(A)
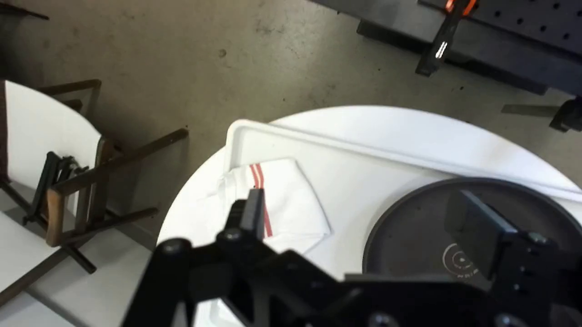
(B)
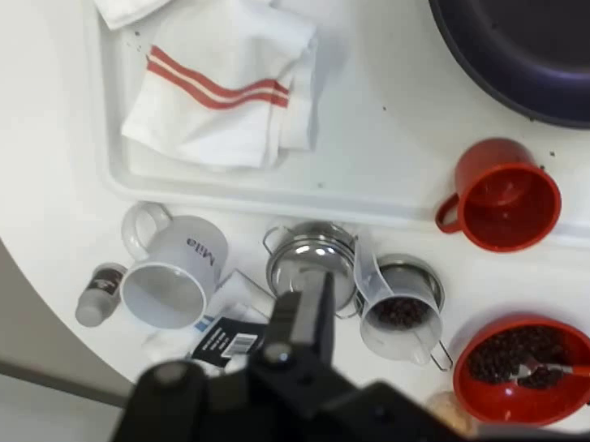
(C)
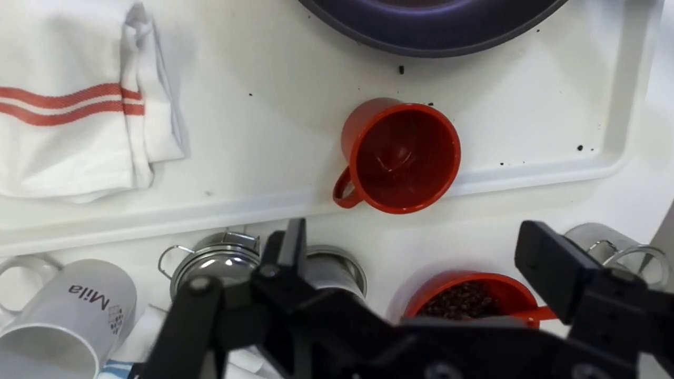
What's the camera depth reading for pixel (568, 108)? 39.2 cm
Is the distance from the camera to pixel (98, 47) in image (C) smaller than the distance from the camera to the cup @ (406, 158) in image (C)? yes
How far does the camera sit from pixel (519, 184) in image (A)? 46.1 cm
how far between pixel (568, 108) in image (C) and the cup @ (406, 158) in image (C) 17.3 cm
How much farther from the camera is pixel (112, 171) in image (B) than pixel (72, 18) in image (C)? 36.6 cm
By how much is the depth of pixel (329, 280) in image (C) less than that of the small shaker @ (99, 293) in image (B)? 30.0 cm
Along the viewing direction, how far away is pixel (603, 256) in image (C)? 39.1 cm
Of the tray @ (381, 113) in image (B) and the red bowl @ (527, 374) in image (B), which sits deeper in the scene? the red bowl
